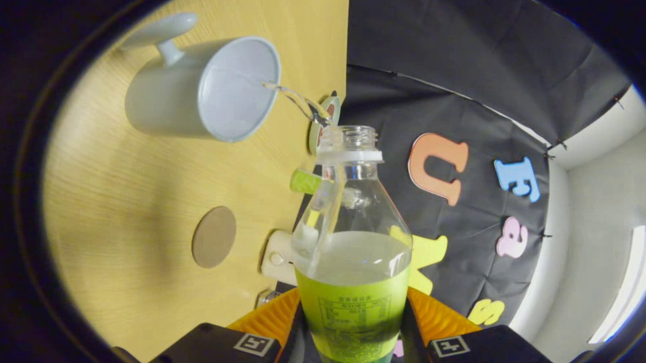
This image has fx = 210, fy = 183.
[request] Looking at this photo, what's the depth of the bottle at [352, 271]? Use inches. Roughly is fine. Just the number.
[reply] 3
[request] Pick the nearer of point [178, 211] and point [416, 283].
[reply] point [178, 211]
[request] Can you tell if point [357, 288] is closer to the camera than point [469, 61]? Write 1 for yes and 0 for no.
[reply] 1
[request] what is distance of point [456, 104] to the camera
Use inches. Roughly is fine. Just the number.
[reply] 32
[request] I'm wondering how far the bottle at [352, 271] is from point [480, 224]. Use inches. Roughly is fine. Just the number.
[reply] 39
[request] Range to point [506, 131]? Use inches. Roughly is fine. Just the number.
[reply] 31
